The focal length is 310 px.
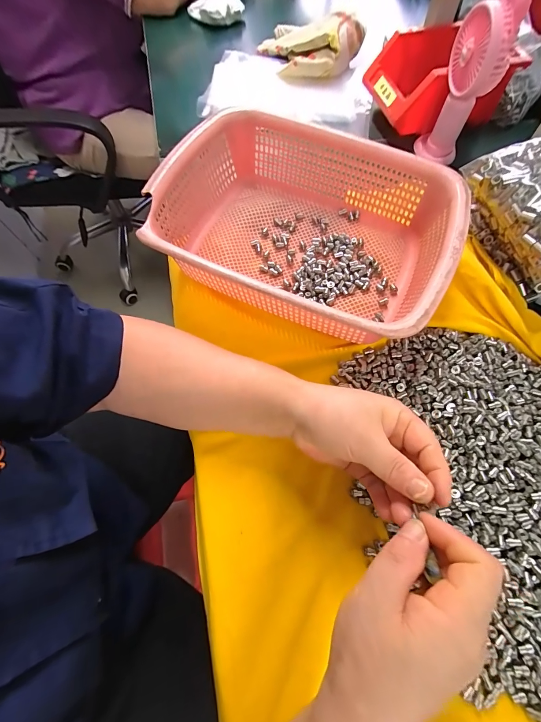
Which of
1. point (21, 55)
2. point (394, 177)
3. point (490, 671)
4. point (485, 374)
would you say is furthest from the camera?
point (21, 55)

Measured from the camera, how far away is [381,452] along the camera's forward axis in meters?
0.198

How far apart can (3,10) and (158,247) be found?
0.823m

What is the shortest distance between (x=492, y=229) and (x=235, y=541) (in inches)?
17.02

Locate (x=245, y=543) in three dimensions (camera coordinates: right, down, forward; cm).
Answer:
(-2.0, 15.2, 25.0)

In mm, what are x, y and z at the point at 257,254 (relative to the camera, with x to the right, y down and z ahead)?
(-14, -123, 376)

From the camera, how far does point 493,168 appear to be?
322 mm

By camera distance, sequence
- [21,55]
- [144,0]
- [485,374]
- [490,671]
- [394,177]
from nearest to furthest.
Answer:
[490,671], [485,374], [394,177], [144,0], [21,55]

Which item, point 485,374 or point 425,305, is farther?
point 485,374

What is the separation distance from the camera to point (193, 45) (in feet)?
2.292

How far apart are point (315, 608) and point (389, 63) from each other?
0.697 metres

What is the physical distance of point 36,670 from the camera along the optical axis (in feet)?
0.596

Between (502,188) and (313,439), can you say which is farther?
(502,188)

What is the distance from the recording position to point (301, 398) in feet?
0.738

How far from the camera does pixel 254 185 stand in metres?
0.418

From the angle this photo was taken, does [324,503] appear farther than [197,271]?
No

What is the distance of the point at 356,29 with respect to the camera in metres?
0.514

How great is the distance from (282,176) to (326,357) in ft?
0.804

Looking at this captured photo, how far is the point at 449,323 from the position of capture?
33.3cm

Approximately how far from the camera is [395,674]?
0.441ft

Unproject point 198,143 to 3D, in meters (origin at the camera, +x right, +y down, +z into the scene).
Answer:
(-0.075, -0.226, 0.345)

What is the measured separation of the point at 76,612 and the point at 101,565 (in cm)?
4.2

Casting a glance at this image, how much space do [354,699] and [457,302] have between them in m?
0.345
